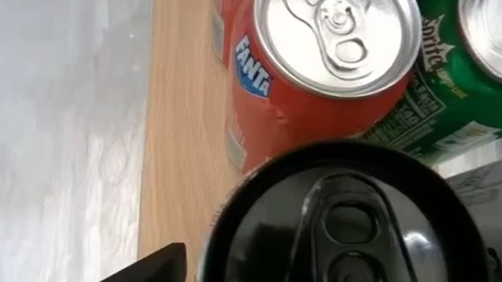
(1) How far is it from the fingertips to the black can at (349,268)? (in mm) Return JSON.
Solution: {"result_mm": 32}
